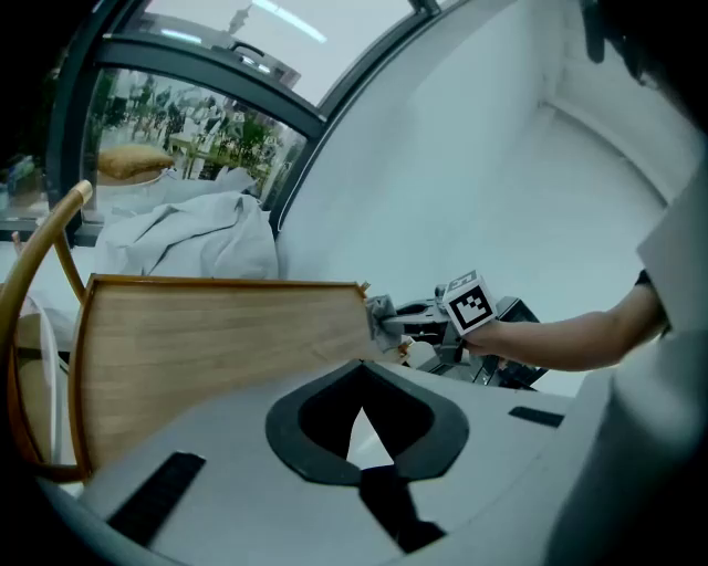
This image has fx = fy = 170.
Prompt: Is distance camera to the spot at <288, 182> smaller than 27 cm?
Response: no

Prompt: Is distance camera to the spot at <459, 289> smaller than 10 cm?
Response: no

Prompt: Is distance camera to the spot at <495, 337> smaller than 40 cm?
Response: yes

Prompt: Is distance camera to the spot at <264, 383> smaller than 50 cm?
Response: yes

Prompt: Is distance camera to the spot at <232, 300> smaller than 10 cm?
Response: no

